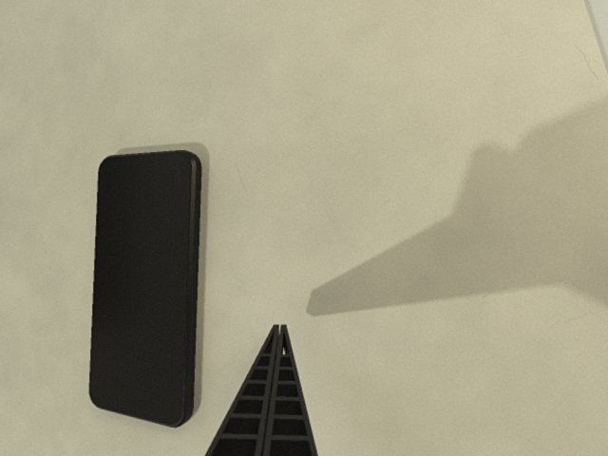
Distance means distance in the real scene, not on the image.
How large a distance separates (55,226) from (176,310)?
0.383ft

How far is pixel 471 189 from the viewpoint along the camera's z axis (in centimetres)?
16.4

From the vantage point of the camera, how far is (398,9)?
0.584 feet

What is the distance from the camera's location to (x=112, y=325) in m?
0.226

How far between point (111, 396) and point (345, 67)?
218 millimetres

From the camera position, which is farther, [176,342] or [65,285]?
[65,285]

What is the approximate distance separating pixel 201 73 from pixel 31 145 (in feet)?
0.472

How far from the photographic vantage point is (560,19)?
0.154 m

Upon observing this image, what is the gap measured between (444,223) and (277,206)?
0.079 m

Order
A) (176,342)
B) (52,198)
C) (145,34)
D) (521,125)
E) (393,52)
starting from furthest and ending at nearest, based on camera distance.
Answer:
(52,198)
(145,34)
(176,342)
(393,52)
(521,125)

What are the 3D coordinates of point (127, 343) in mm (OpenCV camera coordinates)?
(-99, 65, 221)

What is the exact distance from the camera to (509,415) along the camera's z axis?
15.5 cm

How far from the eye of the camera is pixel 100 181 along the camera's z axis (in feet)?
0.767

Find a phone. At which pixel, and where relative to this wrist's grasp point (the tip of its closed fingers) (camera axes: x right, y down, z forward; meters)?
[146,286], offset (-0.076, -0.015, 0.040)

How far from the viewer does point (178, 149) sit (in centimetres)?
22.3

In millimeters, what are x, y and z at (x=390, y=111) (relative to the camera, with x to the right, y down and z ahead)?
(39, -52, 178)

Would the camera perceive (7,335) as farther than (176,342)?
Yes

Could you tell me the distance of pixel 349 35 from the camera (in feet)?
0.612
